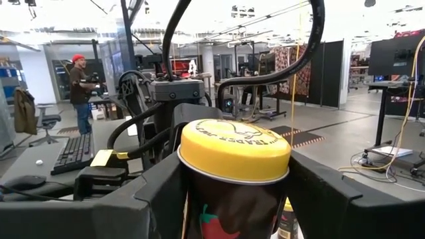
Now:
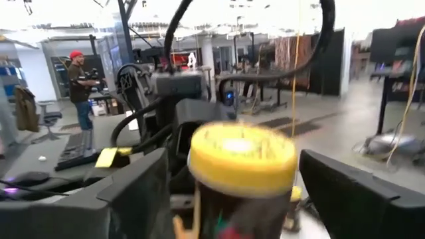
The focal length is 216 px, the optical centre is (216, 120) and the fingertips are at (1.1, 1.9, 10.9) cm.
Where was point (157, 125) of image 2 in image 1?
[156, 132]
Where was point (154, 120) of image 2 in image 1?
[153, 127]
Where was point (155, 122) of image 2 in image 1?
[154, 129]
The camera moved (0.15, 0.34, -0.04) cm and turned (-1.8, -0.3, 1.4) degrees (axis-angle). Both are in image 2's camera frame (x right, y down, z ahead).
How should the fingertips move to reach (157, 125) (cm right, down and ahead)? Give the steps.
Same point in image 1: (156, 132)
Lens distortion: small
Without the rotation = (156, 132) rotated by (1.8, 0.3, -1.4) degrees = (158, 127)
Disparity in y = 127 - 125 = 2 px, too small to triangulate
Depth by eye ~ 25.8 cm
Right of the camera = (x - centre x) * depth / focal length = (157 - 216) * 25.8 / 216 = -7.0 cm
Down from the camera = (y - centre y) * depth / focal length = (125 - 120) * 25.8 / 216 = 0.6 cm
From the fingertips = (right, down, depth) - fingertips = (-7.0, 0.6, 25.8) - (1.1, 1.9, 10.9) = (-8.1, -1.3, 14.9) cm
Between the fingers? no
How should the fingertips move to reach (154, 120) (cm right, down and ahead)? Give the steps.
Same point in image 1: (153, 127)
Lens distortion: small
Without the rotation = (153, 127) rotated by (1.8, 0.3, -1.4) degrees = (154, 122)
Disparity in y = 122 - 120 = 2 px, too small to triangulate
Depth by eye ~ 26.5 cm
Right of the camera = (x - centre x) * depth / focal length = (154 - 216) * 26.5 / 216 = -7.6 cm
Down from the camera = (y - centre y) * depth / focal length = (120 - 120) * 26.5 / 216 = 0.0 cm
From the fingertips = (right, down, depth) - fingertips = (-7.6, 0.0, 26.5) - (1.1, 1.9, 10.9) = (-8.7, -1.9, 15.6) cm
Between the fingers? no
